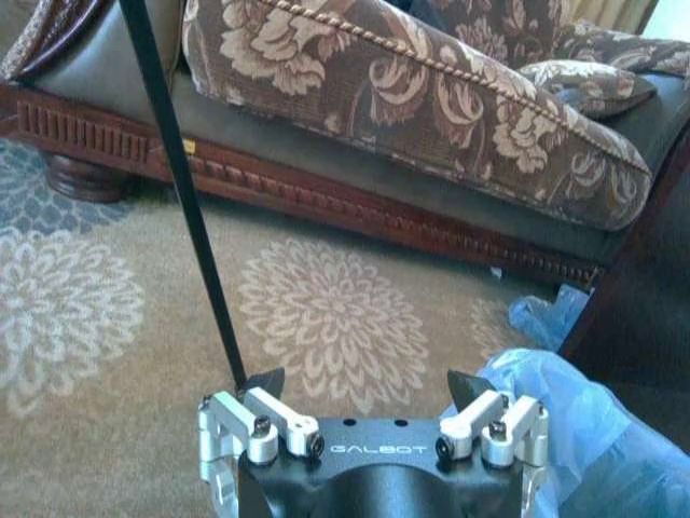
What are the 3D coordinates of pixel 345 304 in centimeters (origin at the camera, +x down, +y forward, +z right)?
(7.5, 82.5, -1.0)

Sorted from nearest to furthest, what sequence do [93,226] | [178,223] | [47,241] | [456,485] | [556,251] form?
[456,485] → [47,241] → [93,226] → [178,223] → [556,251]

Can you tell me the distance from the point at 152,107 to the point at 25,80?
0.515 m

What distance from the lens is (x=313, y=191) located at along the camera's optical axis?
841 millimetres

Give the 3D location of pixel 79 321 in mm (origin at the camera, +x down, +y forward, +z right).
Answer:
(70, 548, -426)

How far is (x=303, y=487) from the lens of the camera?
118 millimetres

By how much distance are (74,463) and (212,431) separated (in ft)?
1.275

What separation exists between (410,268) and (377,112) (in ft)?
1.409

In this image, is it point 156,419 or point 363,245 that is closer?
point 156,419

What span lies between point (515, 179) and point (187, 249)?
2.590ft

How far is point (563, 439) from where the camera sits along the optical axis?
0.365 metres

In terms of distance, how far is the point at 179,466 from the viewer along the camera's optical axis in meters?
0.456

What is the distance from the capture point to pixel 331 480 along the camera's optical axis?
117 mm

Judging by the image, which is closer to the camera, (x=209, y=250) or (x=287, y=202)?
(x=209, y=250)

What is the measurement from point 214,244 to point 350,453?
74.2cm

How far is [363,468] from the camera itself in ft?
0.392

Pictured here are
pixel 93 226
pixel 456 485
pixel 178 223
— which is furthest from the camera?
pixel 178 223

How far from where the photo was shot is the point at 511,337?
3.284ft

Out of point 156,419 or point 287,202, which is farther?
point 287,202

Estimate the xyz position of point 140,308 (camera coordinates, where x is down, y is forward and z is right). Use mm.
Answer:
(60, 609, -365)

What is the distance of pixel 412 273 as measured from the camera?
3.426ft

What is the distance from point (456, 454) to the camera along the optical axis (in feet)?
0.410

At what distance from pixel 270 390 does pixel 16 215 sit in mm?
752
